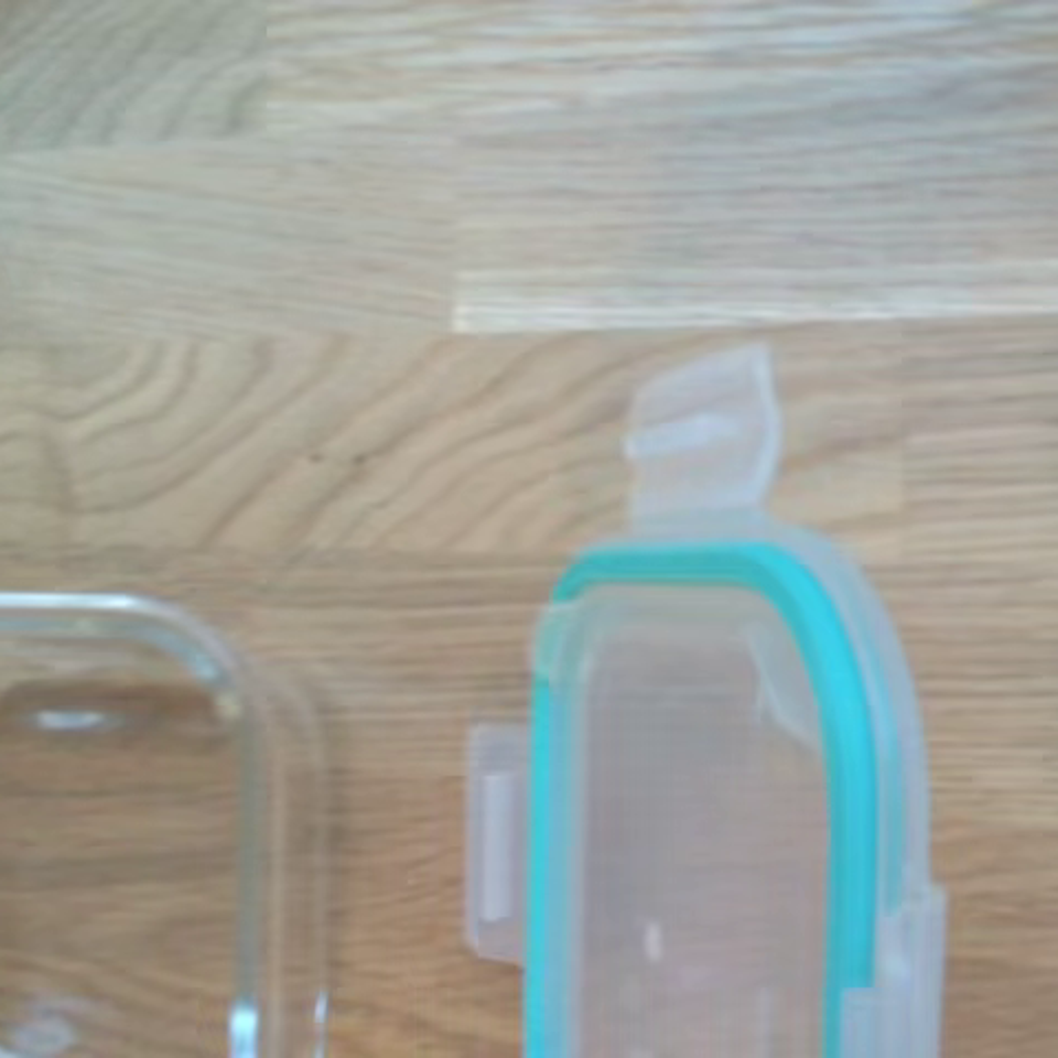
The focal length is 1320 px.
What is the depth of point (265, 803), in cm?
30.8
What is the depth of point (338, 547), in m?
0.31
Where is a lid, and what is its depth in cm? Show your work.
Location: (732, 902)
Edges: (534, 703), (913, 703)
Apparent size = 913 - 534 = 379 px
Physical size: about 7.9 cm
Depth = focal length * physical size / apparent size = 1320 * 7.9 / 379 = 27.5 cm
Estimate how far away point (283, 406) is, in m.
0.31
